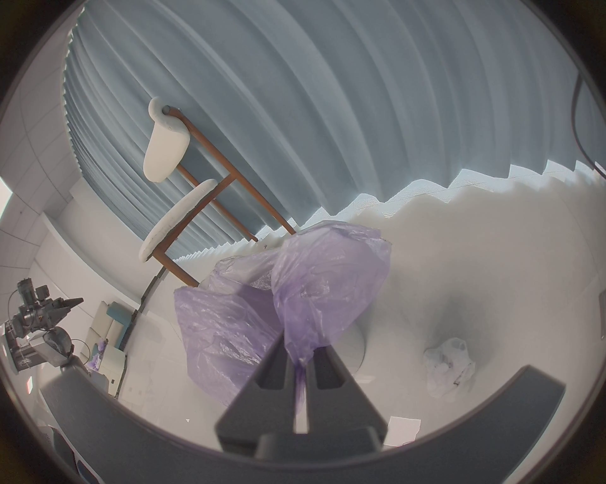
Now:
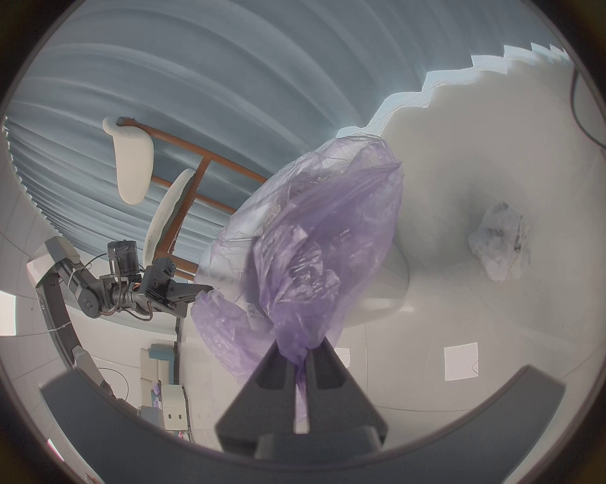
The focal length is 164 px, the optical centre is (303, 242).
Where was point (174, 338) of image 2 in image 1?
[137, 307]
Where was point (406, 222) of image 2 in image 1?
[379, 312]
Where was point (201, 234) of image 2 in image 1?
[202, 229]
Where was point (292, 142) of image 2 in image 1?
[314, 191]
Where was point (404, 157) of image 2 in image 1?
[404, 249]
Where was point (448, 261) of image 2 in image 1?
[400, 361]
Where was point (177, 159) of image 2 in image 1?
[206, 159]
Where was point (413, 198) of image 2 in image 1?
[395, 293]
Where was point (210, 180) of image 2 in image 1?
[228, 190]
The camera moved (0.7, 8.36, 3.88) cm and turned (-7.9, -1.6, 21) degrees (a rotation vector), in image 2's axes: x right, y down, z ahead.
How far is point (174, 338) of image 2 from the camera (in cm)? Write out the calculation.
In image 1: (137, 307)
Lens distortion: too large to triangulate
Depth ≈ 241.1 cm
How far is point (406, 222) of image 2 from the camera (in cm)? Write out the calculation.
In image 1: (379, 312)
Lens distortion: too large to triangulate
Depth ≈ 32.1 cm
